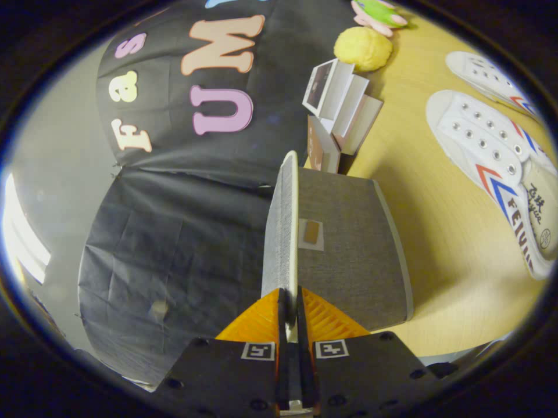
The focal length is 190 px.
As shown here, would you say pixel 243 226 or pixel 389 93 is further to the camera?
pixel 243 226

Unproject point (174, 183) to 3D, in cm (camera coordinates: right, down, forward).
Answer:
(-65.2, -18.6, 105.7)

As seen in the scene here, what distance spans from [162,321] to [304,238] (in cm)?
93.1

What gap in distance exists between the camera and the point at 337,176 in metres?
0.285

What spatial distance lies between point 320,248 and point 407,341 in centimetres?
21.6

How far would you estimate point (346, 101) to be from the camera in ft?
1.000

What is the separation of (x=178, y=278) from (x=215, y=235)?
12.83 inches

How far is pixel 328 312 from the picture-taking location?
94mm

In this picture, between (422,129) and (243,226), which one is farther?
(243,226)

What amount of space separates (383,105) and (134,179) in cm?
145.4

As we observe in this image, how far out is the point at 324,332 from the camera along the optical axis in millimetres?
74

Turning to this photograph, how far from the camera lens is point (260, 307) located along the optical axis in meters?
0.104

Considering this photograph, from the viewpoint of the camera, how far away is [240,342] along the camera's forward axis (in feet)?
0.201

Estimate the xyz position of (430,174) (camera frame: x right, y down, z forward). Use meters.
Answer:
(0.201, -0.056, 0.191)

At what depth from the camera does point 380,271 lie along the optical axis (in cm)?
19.0

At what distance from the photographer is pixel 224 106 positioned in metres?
0.758

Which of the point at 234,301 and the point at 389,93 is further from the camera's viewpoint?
the point at 234,301

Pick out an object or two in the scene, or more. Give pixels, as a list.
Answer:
- yellow fuzzy ball (363, 48)
